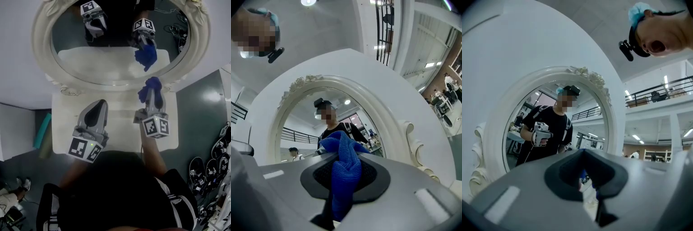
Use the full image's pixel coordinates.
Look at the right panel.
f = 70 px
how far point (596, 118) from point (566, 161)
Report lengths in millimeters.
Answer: about 3523 mm
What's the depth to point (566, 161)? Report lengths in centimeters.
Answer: about 6.8 cm
